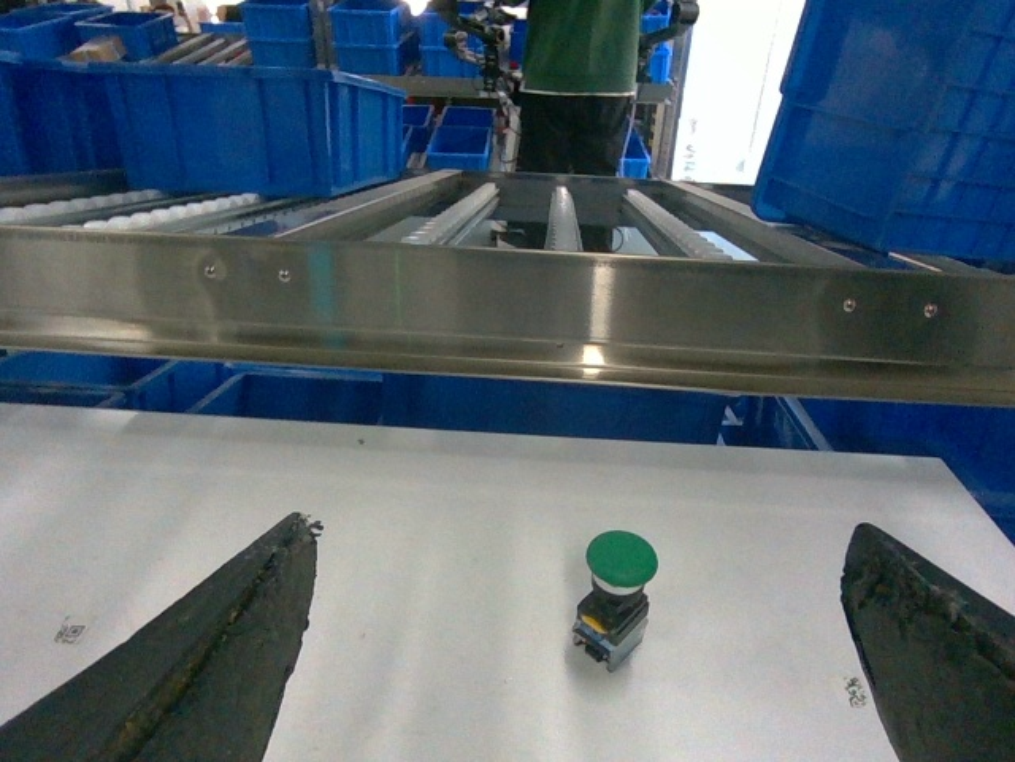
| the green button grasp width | 3.6 centimeters. |
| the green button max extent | 7.4 centimeters. |
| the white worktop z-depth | 45.0 centimeters. |
